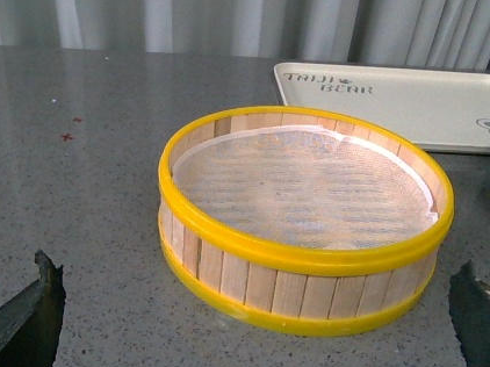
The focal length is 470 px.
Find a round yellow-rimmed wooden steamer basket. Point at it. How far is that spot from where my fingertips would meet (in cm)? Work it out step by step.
Where the fingertips would meet: pixel (251, 289), depth: about 10.2 cm
Round yellow-rimmed wooden steamer basket: pixel (282, 288), depth: about 28.0 cm
Forward = object depth - fingertip depth = 28.0 - 10.2 = 17.8 cm
Right of the fingertips: about 3.5 cm
Down from the fingertips: about 3.7 cm
Straight-line distance = sqrt(forward^2 + right^2 + down^2) = sqrt(17.8^2 + 3.5^2 + 3.7^2) = 18.5 cm
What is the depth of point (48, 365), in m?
0.09
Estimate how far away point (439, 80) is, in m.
0.74
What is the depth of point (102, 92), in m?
0.64
